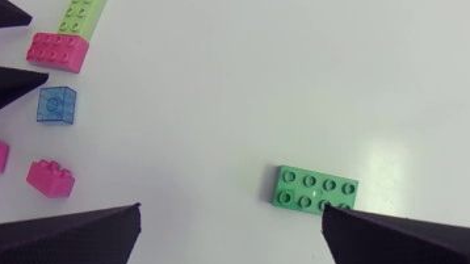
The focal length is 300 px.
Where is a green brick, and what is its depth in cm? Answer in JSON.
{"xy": [309, 189], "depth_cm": 21.5}
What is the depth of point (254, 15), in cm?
25.6
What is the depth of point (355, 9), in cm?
25.6
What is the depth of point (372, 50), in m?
0.249
